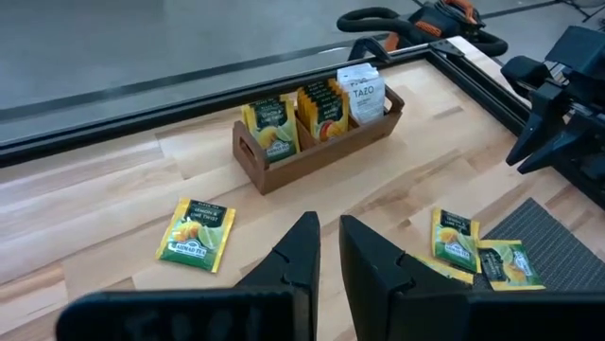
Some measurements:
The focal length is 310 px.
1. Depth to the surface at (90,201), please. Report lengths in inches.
around 13.4 inches
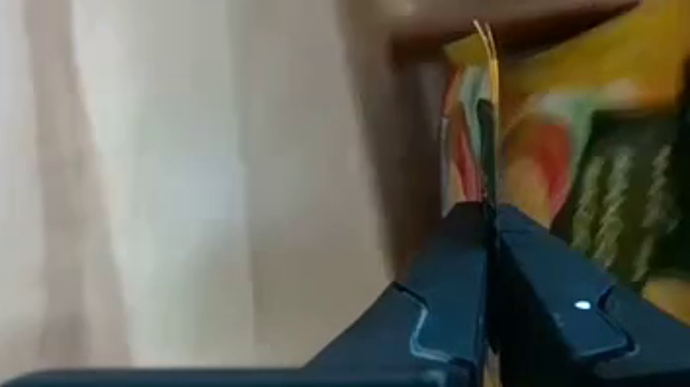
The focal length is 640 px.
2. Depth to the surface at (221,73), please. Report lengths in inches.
around 7.5 inches
